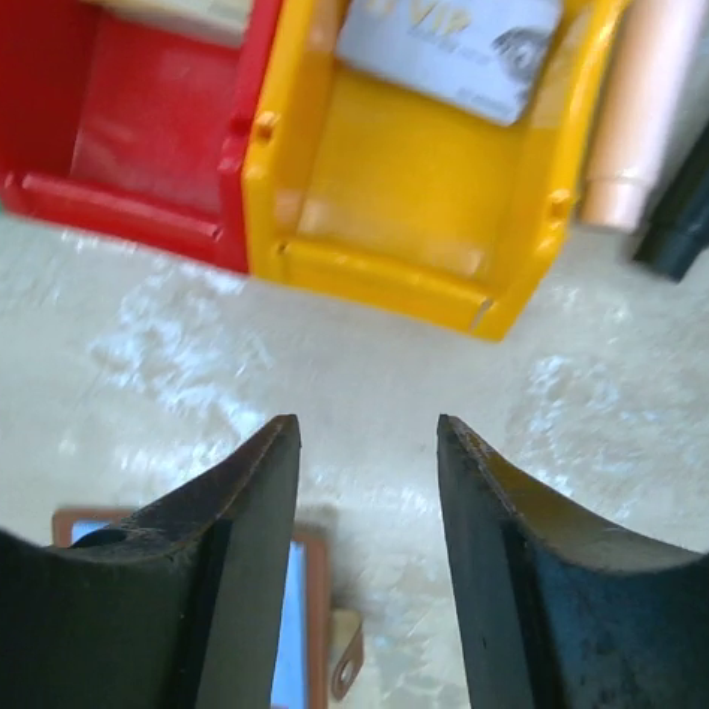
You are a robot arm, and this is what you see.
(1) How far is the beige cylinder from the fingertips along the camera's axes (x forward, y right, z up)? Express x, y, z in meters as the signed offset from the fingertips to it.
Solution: [0.105, 0.128, 0.161]
